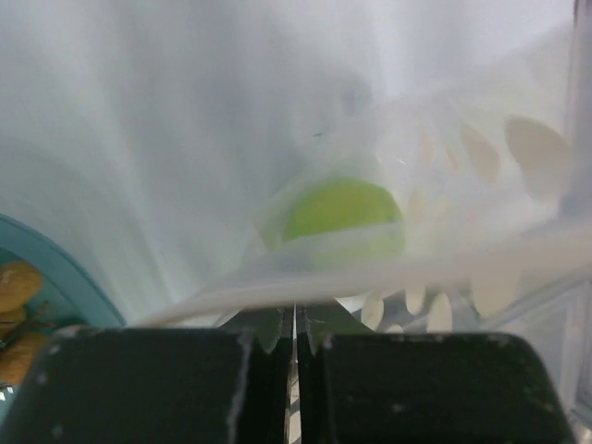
**Question:** please estimate depth for the spot at 37,214
**Answer:** 0.214m

**Question:** Can the camera see the rounded green fruit right now?
**Answer:** Yes

